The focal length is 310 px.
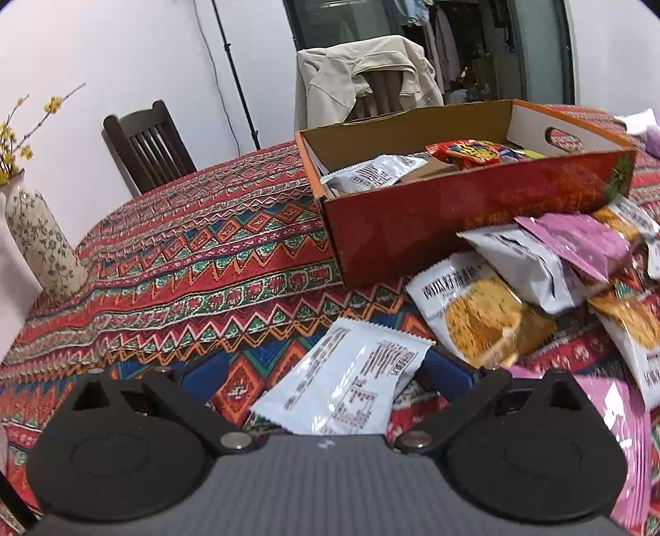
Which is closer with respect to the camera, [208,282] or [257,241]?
[208,282]

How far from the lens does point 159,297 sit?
0.857ft

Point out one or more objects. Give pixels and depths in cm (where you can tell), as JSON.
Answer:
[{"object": "flowered vase", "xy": [41, 243]}, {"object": "red cardboard box", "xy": [453, 230], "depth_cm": 19.0}, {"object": "white snack packet", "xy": [351, 383], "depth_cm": 13.4}]

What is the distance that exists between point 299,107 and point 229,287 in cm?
102.9

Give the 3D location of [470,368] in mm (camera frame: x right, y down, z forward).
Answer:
(52, 34, 101)

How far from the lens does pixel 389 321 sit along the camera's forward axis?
0.182 metres

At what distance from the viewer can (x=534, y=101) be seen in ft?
5.975

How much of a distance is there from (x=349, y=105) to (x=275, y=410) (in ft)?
3.676

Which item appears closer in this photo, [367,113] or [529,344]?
[529,344]

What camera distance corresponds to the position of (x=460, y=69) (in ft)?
9.291

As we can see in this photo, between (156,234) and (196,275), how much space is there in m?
0.178

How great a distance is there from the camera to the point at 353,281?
8.13 inches

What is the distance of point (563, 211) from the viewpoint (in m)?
0.194

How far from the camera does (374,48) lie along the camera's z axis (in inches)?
36.14

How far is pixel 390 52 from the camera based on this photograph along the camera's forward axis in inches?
36.09

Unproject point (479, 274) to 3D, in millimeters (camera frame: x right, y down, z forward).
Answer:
(90, 0, 166)

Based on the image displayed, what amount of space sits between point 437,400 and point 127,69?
1151 millimetres
